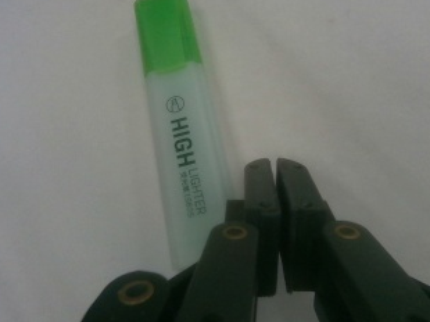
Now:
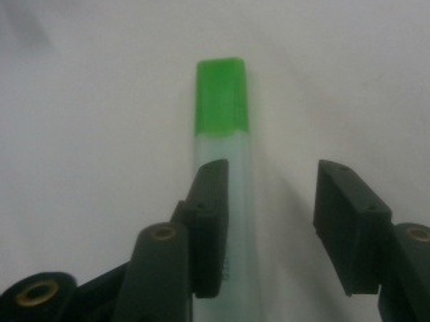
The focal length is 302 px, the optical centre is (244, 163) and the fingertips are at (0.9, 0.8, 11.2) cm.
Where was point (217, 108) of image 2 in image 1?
[165, 43]
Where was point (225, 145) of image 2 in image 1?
[178, 80]
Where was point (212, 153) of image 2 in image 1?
[166, 92]
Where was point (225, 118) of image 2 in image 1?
[174, 52]
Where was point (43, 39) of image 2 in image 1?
out of view
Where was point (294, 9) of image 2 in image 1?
out of view
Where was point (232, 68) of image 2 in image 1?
[173, 1]
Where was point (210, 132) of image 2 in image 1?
[159, 69]
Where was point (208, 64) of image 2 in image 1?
[146, 1]
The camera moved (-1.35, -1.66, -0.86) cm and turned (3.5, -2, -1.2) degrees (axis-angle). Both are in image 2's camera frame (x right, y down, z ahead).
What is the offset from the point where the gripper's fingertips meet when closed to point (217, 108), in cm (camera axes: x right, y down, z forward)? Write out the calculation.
In image 1: (165, 43)
Lens distortion: small
Without the rotation = (165, 43) rotated by (-3.5, 2, 1.2) degrees = (180, 63)
Shift in y = 63 − 108 = -45 px
Pixels from centre = 63 − 163 = -100 px
Depth = (focal length × move down − pixels from centre × move ahead) / shift = (302 × (-1.66) − (-100) × (-0.86)) / (-45) = (-501.32 − 86) / (-45) = -587.32 / (-45) = 13.1 cm
Right of the camera = (x − centre x) × depth / focal length = (217 − 244) × 13.1 / 302 = -1.2 cm
Down from the camera = (y − centre y) × depth / focal length = (108 − 163) × 13.1 / 302 = -2.4 cm
Offset = (right, down, depth) − fingertips = (-1.2, -2.4, 13.1) − (0.9, 0.8, 11.2) = (-2.1, -3.2, 1.9) cm
Between the fingers? no
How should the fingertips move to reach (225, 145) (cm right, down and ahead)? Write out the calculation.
In image 1: (178, 80)
Lens distortion: small
Without the rotation = (178, 80) rotated by (-3.5, 2, 1.2) degrees = (191, 99)
Shift in y = 99 − 145 = -46 px
Pixels from centre = 99 − 163 = -64 px
Depth = (focal length × move down − pixels from centre × move ahead) / shift = (302 × (-1.66) − (-64) × (-0.86)) / (-46) = (-501.32 − 55.04) / (-46) = -556.36 / (-46) = 12.1 cm
Right of the camera = (x − centre x) × depth / focal length = (225 − 244) × 12.1 / 302 = -0.8 cm
Down from the camera = (y − centre y) × depth / focal length = (145 − 163) × 12.1 / 302 = -0.7 cm
Offset = (right, down, depth) − fingertips = (-0.8, -0.7, 12.1) − (0.9, 0.8, 11.2) = (-1.7, -1.5, 0.9) cm
Between the fingers? maybe
